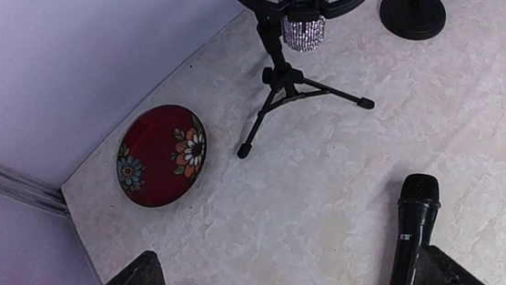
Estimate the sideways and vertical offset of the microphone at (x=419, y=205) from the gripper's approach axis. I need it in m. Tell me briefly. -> Move 0.141 m right and 0.141 m down.
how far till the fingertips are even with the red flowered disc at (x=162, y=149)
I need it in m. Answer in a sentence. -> For the fingertips to be even with the red flowered disc at (x=162, y=149), the arm must advance 0.325 m.
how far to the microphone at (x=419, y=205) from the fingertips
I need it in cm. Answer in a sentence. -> The distance from the fingertips to the microphone at (x=419, y=205) is 26.4 cm.
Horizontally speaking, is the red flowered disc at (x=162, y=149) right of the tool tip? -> No.
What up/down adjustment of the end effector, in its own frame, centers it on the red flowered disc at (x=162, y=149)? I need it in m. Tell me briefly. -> Move the gripper 0.169 m down.
